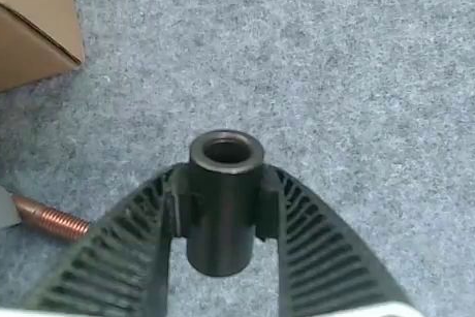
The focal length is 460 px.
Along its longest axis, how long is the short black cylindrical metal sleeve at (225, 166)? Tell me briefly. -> 40 mm, roughly.
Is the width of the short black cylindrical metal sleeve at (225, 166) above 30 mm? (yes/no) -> no
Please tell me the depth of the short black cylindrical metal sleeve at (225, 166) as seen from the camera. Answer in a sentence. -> The depth is 116 mm.
